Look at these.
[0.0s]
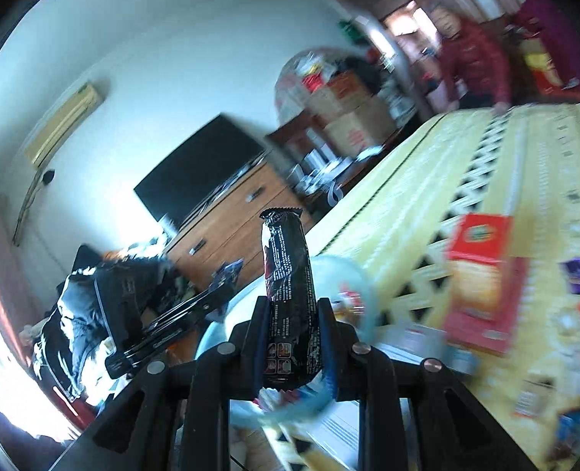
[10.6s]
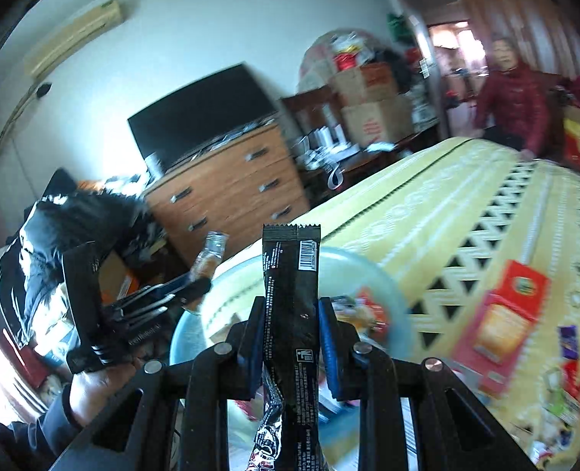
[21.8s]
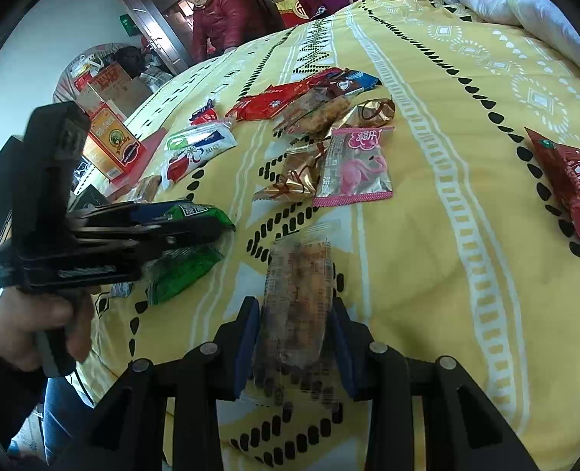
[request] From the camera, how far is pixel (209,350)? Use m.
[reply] 0.073 m
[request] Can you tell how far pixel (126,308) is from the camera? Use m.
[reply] 0.175 m
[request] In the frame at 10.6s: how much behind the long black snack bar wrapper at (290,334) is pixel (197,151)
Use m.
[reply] 1.024 m
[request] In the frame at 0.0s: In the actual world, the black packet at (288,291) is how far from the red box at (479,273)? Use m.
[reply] 0.238 m
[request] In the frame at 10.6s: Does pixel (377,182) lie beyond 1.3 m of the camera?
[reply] no
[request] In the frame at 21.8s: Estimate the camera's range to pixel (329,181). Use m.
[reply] 0.164 m
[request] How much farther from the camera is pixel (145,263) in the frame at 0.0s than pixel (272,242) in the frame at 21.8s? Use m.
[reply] 1.038 m
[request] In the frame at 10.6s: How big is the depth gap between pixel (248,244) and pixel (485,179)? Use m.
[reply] 0.716 m
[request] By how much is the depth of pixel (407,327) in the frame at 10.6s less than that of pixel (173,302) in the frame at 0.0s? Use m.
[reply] 0.967 m
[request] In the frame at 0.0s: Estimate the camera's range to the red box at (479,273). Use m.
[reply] 0.203 m
